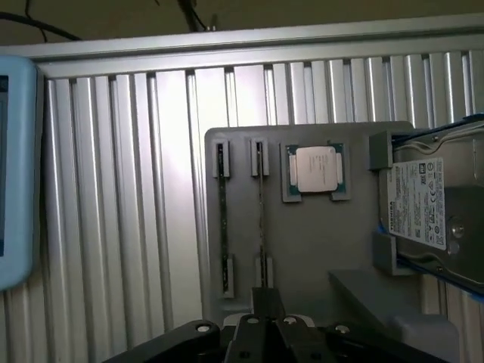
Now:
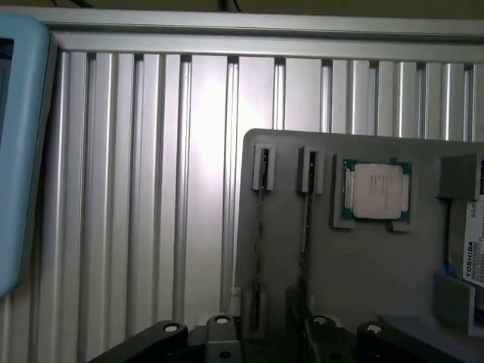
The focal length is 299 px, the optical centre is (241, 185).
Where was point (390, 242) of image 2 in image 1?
[333, 210]
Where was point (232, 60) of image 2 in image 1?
[190, 73]
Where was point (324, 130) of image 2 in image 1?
[271, 123]
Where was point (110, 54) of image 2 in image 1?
[87, 78]
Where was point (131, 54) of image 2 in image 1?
[105, 76]
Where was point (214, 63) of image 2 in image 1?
[174, 76]
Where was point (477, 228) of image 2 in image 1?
[393, 190]
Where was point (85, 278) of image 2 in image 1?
[86, 265]
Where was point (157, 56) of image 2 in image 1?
[127, 76]
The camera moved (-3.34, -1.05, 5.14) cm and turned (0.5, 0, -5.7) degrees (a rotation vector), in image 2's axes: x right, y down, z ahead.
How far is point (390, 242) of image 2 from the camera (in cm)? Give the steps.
Match in image 1: (333, 210)
Lens distortion: small
Without the rotation = (333, 210) rotated by (-0.5, 0, 5.7) degrees = (330, 222)
Shift in x = 330 − 390 = -60 px
Pixels from centre = 330 − 241 = 89 px
Depth = (focal length × move right − pixels from centre × move ahead) ÷ shift = (299 × (-3.34) − 89 × 5.14) ÷ (-60) = (-998.66 − 457.46) ÷ (-60) = -1456.12 ÷ (-60) = 24.3 cm
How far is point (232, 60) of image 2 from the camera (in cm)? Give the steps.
Match in image 1: (190, 73)
Lens distortion: small
Without the rotation = (190, 73) rotated by (-0.5, 0, 5.7) degrees = (201, 71)
Shift in x = 201 − 232 = -31 px
Pixels from centre = 201 − 241 = -40 px
Depth = (focal length × move right − pixels from centre × move ahead) ÷ shift = (299 × (-3.34) − (-40) × 5.14) ÷ (-31) = (-998.66 − (-205.6)) ÷ (-31) = -793.06 ÷ (-31) = 25.6 cm
